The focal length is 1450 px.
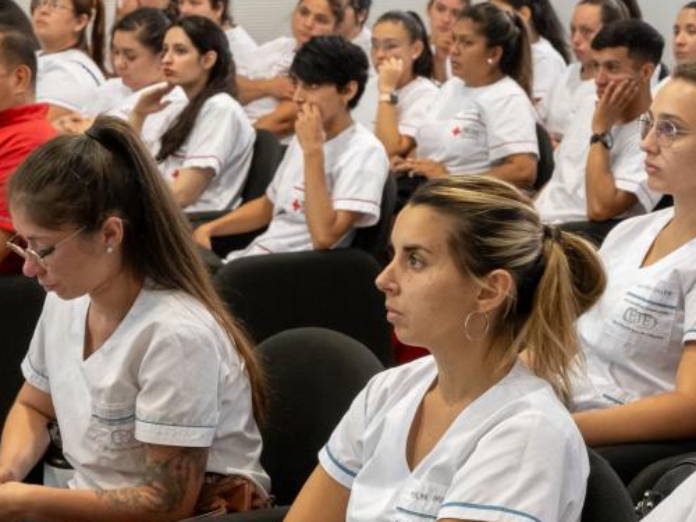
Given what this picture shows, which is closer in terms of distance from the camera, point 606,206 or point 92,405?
point 92,405

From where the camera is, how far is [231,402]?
236cm

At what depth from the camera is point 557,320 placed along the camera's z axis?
1.98m

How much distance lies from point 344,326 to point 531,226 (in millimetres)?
2059

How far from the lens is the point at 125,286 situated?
238 centimetres

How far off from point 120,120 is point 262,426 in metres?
0.57

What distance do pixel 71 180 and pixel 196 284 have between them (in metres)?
0.26

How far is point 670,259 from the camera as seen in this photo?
273cm

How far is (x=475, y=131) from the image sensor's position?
518cm

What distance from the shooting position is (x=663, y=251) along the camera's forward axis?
110 inches

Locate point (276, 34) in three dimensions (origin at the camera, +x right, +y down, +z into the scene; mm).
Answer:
(-426, -1346, 8623)

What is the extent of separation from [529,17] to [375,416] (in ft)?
19.2

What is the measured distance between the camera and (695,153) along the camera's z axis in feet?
8.95

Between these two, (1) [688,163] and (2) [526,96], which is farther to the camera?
(2) [526,96]

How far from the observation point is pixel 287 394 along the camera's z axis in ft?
8.02

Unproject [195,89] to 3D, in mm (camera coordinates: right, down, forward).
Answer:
(-546, -614, 5202)

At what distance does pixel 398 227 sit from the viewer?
81.2 inches

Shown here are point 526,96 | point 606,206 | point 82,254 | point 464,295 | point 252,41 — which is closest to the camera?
point 464,295

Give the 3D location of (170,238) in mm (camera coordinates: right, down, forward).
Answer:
(-291, -37, 2377)

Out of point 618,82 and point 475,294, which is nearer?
point 475,294

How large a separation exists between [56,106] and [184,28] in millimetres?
1092

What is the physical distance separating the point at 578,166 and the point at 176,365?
2577mm

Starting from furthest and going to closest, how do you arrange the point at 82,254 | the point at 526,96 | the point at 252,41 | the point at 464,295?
the point at 252,41 > the point at 526,96 > the point at 82,254 > the point at 464,295
